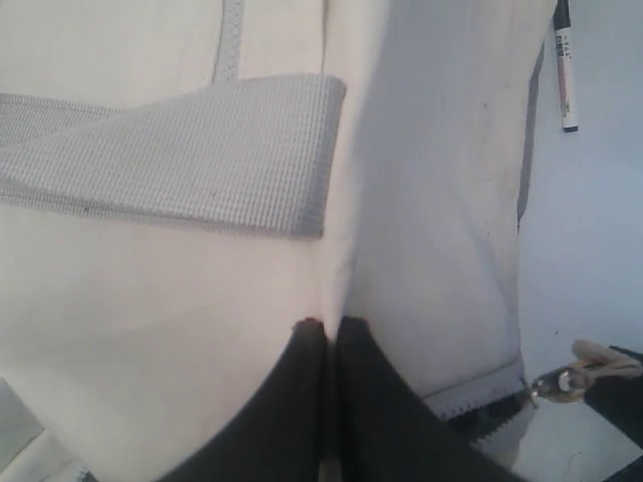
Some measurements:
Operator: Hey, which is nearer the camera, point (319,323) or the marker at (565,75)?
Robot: point (319,323)
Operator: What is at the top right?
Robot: It is a marker, lying on the pale surface.
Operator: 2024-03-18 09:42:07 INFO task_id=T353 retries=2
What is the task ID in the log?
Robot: The task ID is T353.
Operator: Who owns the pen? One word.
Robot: Unknown
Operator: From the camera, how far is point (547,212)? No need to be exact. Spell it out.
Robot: four hundred ninety-one millimetres
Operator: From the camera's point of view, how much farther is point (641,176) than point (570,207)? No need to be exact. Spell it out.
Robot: eighty-eight millimetres
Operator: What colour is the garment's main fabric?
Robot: The main fabric is white or off-white.
